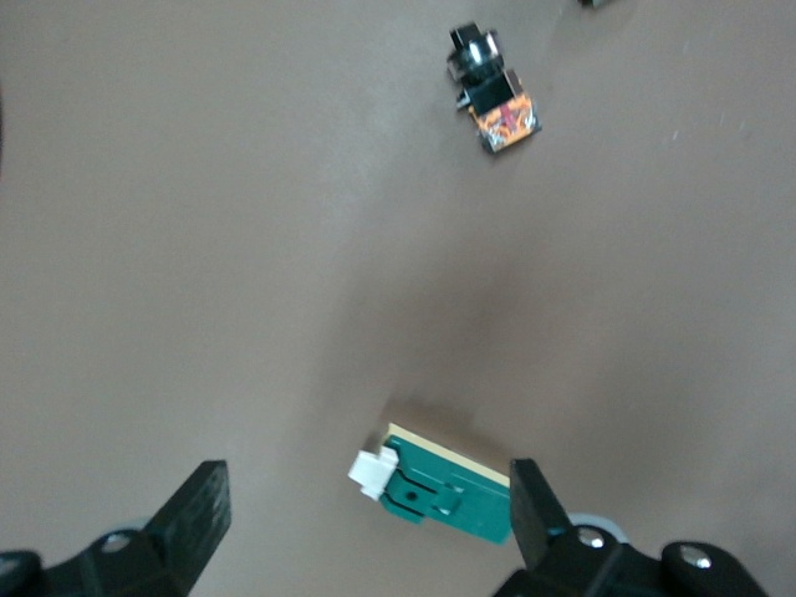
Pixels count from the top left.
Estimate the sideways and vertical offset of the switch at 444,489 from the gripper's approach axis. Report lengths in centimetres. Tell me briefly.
The gripper should go 4.5 cm right and 10.2 cm down.

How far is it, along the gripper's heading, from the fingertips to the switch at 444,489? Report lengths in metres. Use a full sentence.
The approach-axis offset between the TCP and the switch at 444,489 is 0.182 m.

